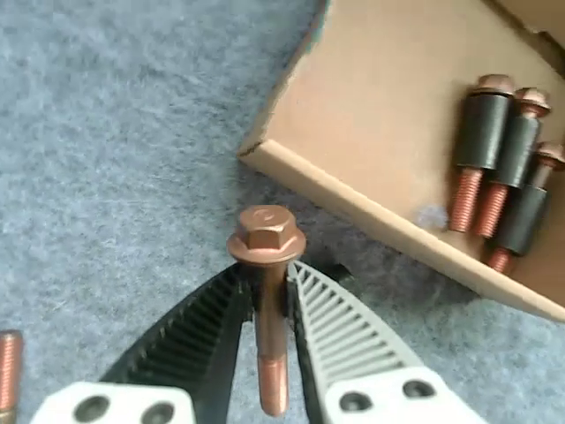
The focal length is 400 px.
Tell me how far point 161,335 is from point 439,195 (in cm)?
15.3

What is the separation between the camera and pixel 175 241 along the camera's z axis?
0.564ft

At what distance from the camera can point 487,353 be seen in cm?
21.2

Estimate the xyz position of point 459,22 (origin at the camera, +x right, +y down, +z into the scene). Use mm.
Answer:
(87, -93, 196)

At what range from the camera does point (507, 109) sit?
186mm

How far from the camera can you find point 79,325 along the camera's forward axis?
0.164 m

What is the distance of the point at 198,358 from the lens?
3.51 inches

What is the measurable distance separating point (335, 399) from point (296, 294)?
4.3 cm

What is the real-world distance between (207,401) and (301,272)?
0.053 metres

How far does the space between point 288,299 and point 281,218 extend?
0.025 meters

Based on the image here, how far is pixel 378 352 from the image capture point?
3.45 inches

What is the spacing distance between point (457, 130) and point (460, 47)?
4.1 cm

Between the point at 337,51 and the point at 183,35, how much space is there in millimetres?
68

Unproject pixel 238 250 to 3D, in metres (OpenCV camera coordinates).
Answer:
(-0.013, 0.012, 0.121)

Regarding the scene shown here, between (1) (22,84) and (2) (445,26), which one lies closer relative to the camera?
(1) (22,84)

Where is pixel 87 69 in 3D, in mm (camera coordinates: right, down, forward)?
(-78, -57, 161)

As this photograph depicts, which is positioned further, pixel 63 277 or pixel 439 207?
pixel 439 207

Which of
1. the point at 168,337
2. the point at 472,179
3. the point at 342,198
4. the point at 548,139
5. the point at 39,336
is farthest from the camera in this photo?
the point at 548,139

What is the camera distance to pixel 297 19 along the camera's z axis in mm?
180

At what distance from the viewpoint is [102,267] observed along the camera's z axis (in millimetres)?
165

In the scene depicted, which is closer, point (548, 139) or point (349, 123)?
point (349, 123)

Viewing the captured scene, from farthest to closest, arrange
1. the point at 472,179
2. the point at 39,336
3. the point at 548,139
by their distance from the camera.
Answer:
the point at 548,139 > the point at 472,179 > the point at 39,336

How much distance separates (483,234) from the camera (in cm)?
19.6
